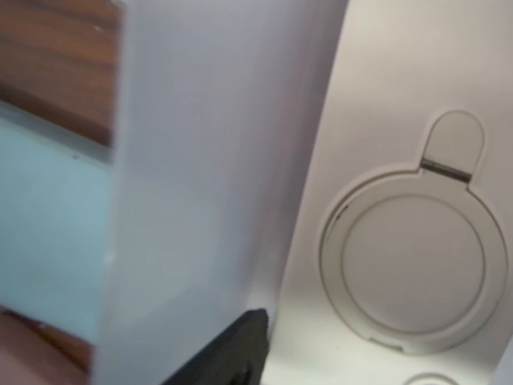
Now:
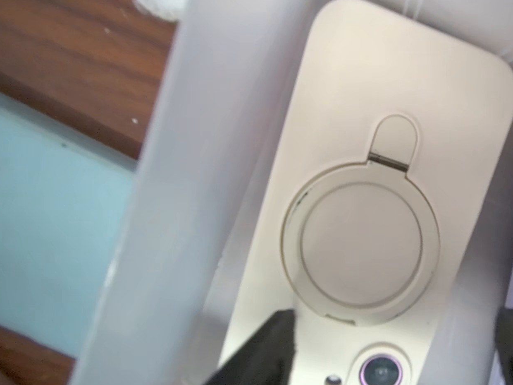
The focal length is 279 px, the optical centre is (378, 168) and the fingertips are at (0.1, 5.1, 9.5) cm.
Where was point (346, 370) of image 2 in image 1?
out of view
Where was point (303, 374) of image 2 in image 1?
out of view
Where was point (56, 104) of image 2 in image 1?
[68, 115]
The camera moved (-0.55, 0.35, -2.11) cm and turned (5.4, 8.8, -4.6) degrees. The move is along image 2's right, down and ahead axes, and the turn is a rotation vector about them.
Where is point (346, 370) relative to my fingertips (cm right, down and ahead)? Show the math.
Same point in image 1: out of view, so can't triangulate
Depth ≈ 10.6 cm
Right of the camera ≈ -1.2 cm
Down from the camera ≈ 7.2 cm
Offset = (right, down, depth) - fingertips = (-1.2, 7.2, 10.6) - (0.1, 5.1, 9.5) = (-1.3, 2.1, 1.1) cm
Between the fingers? no
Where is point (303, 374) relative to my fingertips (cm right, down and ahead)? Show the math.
Same point in image 1: out of view, so can't triangulate
Depth ≈ 10.9 cm
Right of the camera ≈ -3.0 cm
Down from the camera ≈ 7.5 cm
Offset = (right, down, depth) - fingertips = (-3.0, 7.5, 10.9) - (0.1, 5.1, 9.5) = (-3.1, 2.4, 1.4) cm
Between the fingers? no
